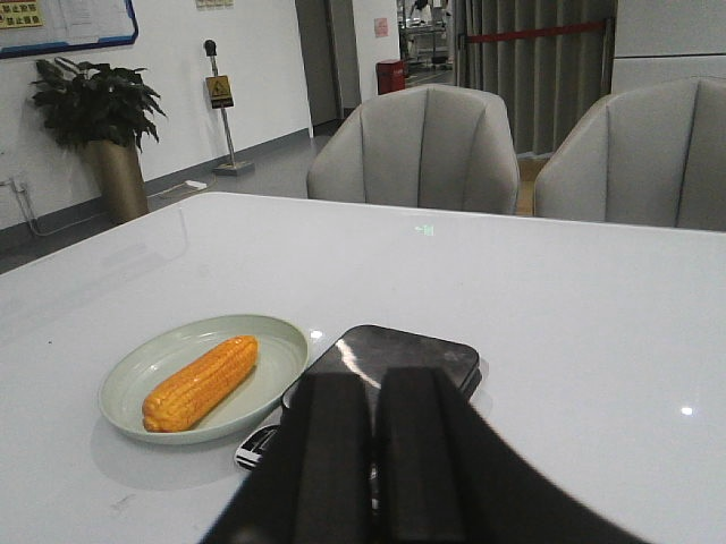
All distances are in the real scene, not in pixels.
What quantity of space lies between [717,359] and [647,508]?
8.19 inches

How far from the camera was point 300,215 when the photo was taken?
103.0 centimetres

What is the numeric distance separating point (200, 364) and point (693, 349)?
1.524ft

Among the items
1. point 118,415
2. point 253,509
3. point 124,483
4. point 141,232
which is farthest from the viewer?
point 141,232

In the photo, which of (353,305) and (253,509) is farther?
(353,305)

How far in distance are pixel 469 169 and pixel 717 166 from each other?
1.461ft

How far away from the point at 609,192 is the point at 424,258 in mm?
504

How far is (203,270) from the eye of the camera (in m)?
0.84

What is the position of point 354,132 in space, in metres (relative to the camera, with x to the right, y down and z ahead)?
(-0.012, -0.295, 1.299)

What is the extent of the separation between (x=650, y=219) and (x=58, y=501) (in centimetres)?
104.5

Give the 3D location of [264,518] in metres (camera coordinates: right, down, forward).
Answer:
(-0.012, 0.032, 0.070)

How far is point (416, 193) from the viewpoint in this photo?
131.0 cm

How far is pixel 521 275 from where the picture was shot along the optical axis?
2.340 feet

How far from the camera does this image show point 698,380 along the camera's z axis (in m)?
0.49

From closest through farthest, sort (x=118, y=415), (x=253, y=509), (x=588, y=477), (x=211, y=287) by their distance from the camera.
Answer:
(x=253, y=509) < (x=588, y=477) < (x=118, y=415) < (x=211, y=287)

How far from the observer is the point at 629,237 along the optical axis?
0.79 m

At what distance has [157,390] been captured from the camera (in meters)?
0.48

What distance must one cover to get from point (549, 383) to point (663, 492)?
0.442 ft

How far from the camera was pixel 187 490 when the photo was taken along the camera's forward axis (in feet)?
1.43

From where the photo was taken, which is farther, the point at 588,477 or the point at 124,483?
the point at 124,483

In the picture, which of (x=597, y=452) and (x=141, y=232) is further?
(x=141, y=232)

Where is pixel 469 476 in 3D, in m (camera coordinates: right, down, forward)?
(0.015, 0.030, 0.077)

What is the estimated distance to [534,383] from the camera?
20.08 inches
